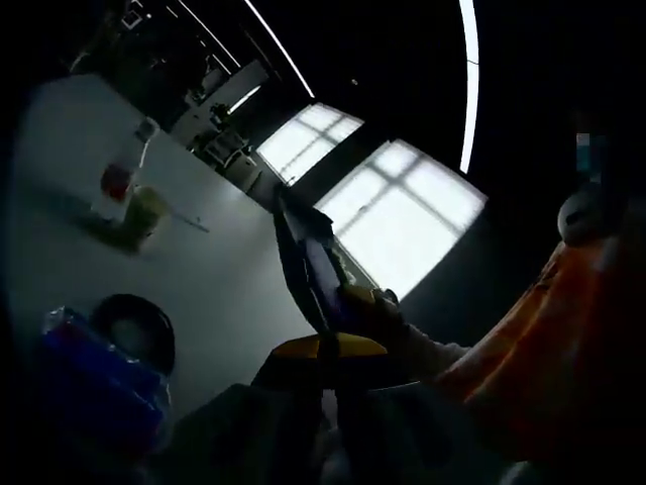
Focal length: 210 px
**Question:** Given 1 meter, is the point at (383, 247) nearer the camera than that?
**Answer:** no

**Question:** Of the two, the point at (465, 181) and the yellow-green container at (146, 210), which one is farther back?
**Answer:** point at (465, 181)

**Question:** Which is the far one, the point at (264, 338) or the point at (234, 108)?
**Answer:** point at (234, 108)

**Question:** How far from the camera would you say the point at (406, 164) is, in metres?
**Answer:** 2.78

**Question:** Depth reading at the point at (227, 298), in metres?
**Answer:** 0.38

